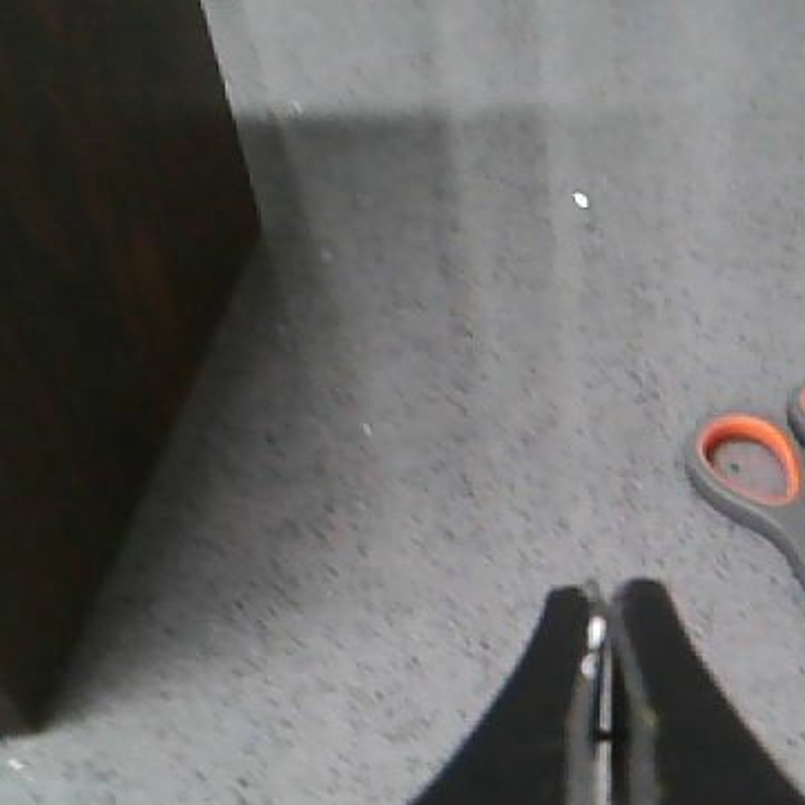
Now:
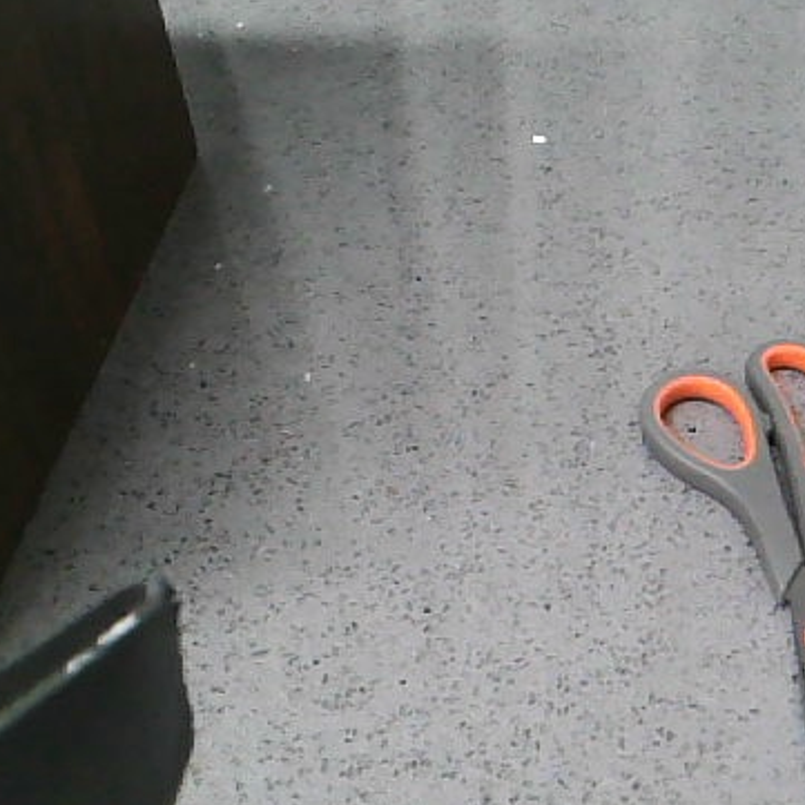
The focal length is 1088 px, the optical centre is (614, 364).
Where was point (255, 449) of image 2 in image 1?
[319, 498]
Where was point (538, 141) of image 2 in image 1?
[581, 202]
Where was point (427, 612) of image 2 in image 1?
[484, 647]
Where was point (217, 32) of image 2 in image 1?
[277, 114]
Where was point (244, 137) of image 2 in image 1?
[304, 209]
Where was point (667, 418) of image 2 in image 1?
[711, 457]
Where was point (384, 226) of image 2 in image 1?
[436, 286]
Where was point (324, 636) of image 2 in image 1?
[387, 672]
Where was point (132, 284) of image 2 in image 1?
[203, 348]
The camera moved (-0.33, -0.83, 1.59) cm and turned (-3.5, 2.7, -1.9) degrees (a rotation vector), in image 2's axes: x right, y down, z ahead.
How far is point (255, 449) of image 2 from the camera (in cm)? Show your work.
In image 1: (319, 498)
Lens distortion: small
Without the rotation = (319, 498) rotated by (3.5, -2.7, 1.9) degrees = (262, 422)
Disparity in y = 422 - 449 = -27 px
Pixels from centre = 422 - 364 = 58 px
Depth = (focal length × move down - pixels from centre × move ahead) / disparity = (1088 × (-0.83) - 58 × 1.59) / (-27) = (-903.04 - 92.22) / (-27) = -995.26 / (-27) = 36.9 cm
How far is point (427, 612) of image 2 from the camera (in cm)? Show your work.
In image 1: (484, 647)
Lens distortion: small
Without the rotation = (484, 647) rotated by (3.5, -2.7, 1.9) degrees = (426, 574)
Disparity in y = 574 - 612 = -38 px
Pixels from centre = 574 - 364 = 210 px
Depth = (focal length × move down - pixels from centre × move ahead) / disparity = (1088 × (-0.83) - 210 × 1.59) / (-38) = (-903.04 - 333.9) / (-38) = -1236.94 / (-38) = 32.6 cm
